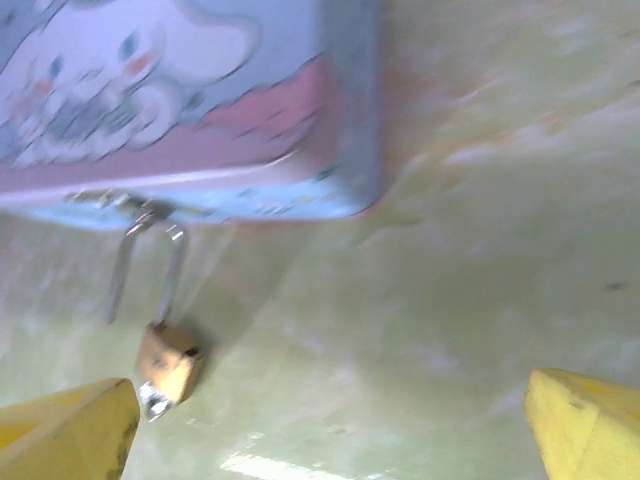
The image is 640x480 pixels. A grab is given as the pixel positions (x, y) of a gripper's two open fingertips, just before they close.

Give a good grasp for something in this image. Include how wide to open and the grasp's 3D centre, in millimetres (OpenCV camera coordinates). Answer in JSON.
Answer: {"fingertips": [[136, 342], [225, 372]], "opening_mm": 55, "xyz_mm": [-68, 54, 182]}

